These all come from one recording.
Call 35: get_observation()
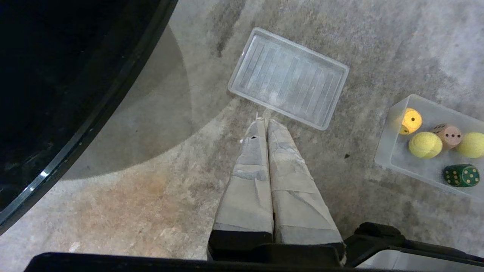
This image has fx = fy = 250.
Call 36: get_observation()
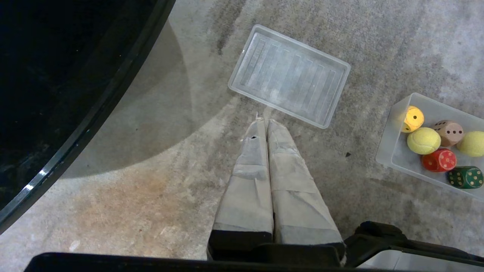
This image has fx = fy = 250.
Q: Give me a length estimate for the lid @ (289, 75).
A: My estimate is 28cm.
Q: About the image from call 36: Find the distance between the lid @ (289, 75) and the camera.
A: 63cm.
